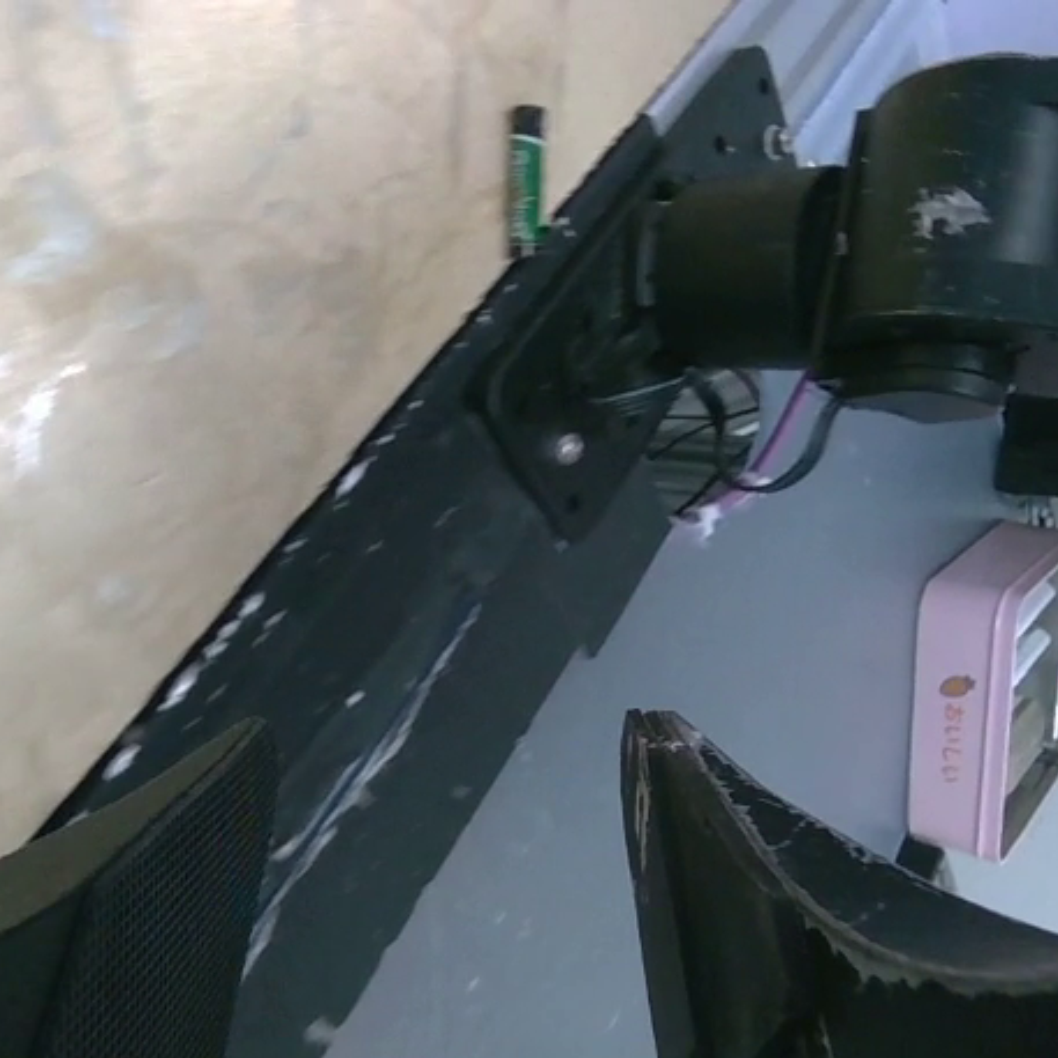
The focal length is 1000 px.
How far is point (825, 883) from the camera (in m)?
0.085
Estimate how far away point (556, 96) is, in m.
0.306
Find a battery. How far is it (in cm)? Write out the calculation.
Pixel: (531, 116)
Endpoints: (524, 256), (527, 105)
Size in the image = sqrt((527 - 524)^2 + (256 - 105)^2) = 151 px
Physical size: about 4.3 cm
Depth = focal length * physical size / size in the image = 1000 * 4.3 / 151 = 28.5 cm
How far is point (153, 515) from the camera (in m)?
0.224
